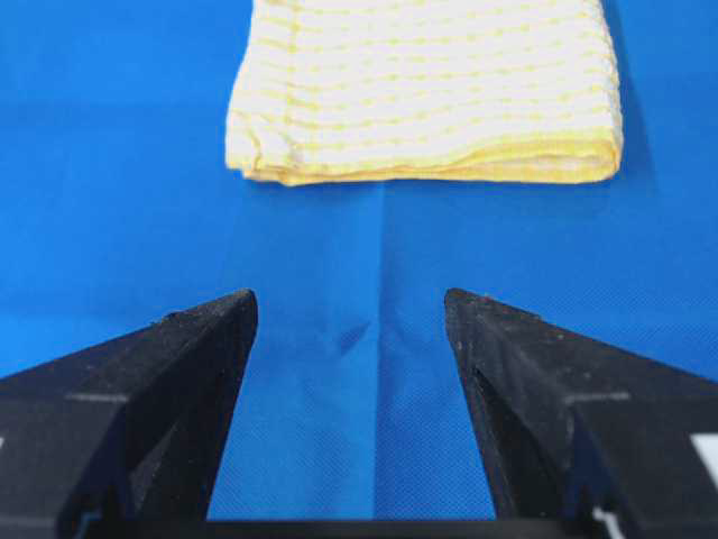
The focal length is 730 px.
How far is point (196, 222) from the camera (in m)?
0.341
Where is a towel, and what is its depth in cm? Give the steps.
Pixel: (357, 90)
Opposite edges: (232, 92), (617, 92)
Size in the image = 617 − 232 = 385 px
True size ≈ 17.9 cm
Distance from the camera = focal length × true size ÷ size in the image = 730 × 17.9 ÷ 385 = 33.9 cm
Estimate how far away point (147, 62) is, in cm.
41.2
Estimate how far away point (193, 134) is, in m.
0.373
